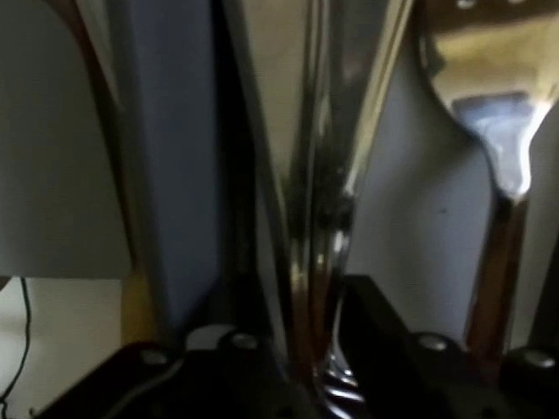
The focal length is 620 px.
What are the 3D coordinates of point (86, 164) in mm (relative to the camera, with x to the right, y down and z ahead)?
(-51, -12, 162)

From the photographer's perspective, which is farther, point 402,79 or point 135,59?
point 402,79

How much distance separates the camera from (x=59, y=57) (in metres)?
0.148

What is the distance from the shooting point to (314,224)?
0.148 meters

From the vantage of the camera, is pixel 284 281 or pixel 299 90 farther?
pixel 284 281

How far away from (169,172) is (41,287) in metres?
0.094

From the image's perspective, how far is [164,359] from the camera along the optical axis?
0.376 ft

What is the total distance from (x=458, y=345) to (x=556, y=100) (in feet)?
0.228

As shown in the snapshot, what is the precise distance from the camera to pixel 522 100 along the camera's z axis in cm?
15.7

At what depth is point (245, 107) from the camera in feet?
0.477

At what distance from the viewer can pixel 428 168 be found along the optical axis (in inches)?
6.73

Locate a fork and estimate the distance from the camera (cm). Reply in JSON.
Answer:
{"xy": [507, 113], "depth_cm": 15.8}

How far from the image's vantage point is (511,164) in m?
0.164

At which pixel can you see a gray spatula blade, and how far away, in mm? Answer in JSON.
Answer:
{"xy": [4, 129], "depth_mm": 157}

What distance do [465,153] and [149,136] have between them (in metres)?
0.086

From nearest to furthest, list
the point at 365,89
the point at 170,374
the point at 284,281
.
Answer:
the point at 170,374
the point at 365,89
the point at 284,281

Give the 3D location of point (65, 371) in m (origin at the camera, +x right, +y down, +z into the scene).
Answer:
(-0.078, 0.060, 0.217)

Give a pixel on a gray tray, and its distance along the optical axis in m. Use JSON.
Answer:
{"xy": [168, 129], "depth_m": 0.126}

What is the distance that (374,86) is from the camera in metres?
0.134

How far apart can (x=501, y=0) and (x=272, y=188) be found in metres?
0.063
